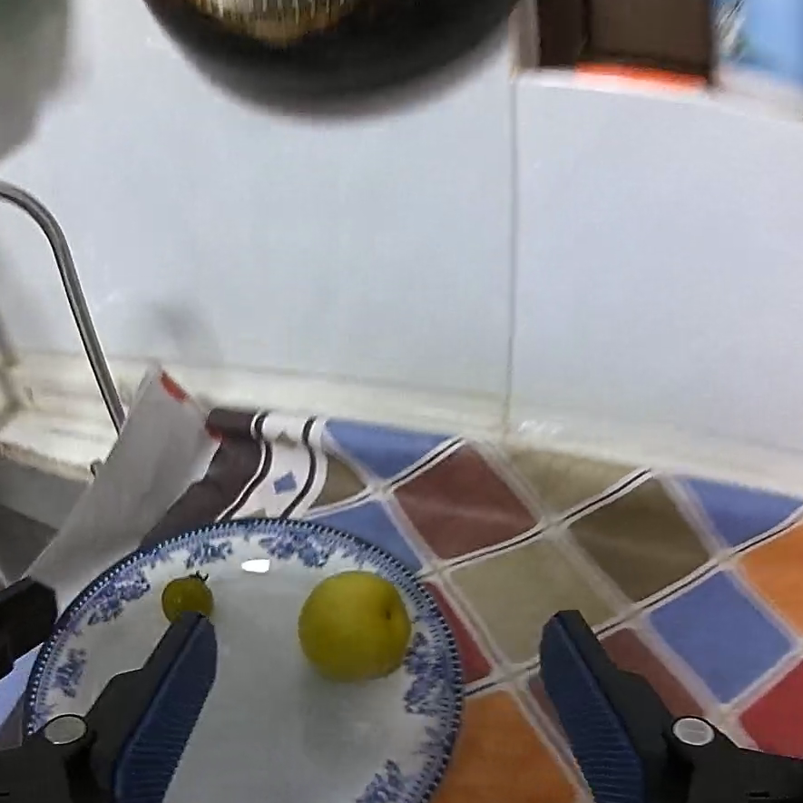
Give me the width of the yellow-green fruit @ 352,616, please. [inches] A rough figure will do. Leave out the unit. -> 2
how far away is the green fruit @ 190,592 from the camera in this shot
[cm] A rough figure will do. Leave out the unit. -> 27
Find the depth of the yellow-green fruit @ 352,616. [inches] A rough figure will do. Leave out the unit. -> 9
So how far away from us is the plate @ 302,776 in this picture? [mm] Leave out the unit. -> 211
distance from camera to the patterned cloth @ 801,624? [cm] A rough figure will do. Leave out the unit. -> 24
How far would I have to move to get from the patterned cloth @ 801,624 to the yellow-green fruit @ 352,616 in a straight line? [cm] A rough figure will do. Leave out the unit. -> 25
